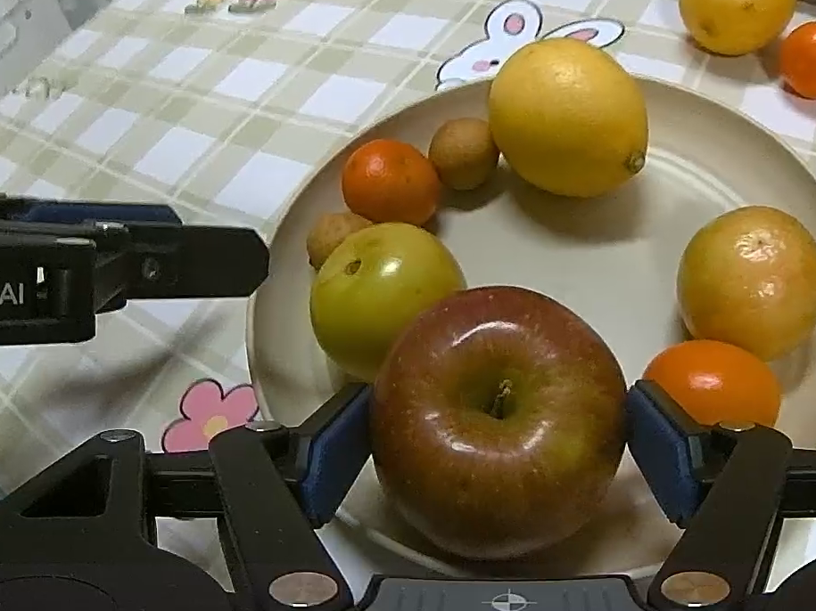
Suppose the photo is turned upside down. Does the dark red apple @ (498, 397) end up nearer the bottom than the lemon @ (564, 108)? No
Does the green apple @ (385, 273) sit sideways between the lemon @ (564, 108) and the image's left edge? Yes
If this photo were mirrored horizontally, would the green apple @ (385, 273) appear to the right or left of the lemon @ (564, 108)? Right
